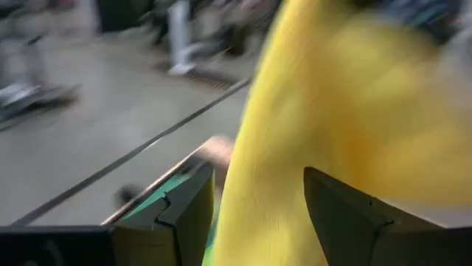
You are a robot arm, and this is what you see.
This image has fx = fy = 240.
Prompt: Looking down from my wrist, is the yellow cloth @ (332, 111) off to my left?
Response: no

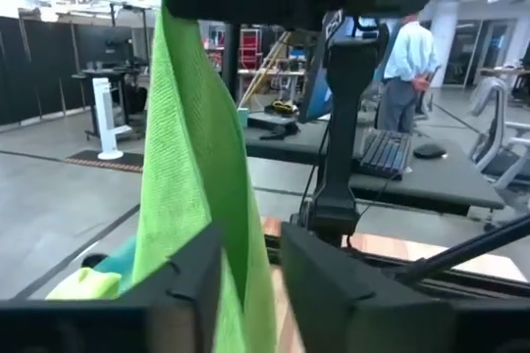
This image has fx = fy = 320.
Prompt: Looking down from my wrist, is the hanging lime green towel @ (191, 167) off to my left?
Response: yes

